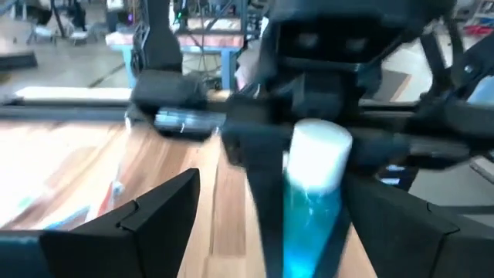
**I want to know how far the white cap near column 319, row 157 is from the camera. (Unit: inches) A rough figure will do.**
about 4 inches

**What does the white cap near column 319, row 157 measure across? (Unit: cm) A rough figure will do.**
about 2 centimetres

